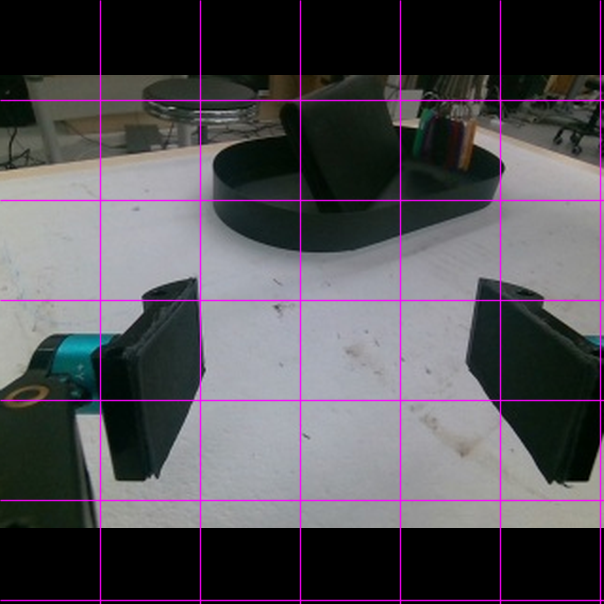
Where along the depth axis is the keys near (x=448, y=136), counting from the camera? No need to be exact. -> 43 centimetres
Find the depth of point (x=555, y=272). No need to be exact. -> 30 centimetres
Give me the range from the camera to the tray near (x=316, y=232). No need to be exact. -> 28 centimetres
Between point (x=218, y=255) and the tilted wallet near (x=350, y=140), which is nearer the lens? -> point (x=218, y=255)
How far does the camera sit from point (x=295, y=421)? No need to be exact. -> 18 centimetres
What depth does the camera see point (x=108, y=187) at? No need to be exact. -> 34 centimetres
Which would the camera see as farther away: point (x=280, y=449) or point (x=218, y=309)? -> point (x=218, y=309)
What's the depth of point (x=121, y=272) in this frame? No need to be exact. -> 25 centimetres
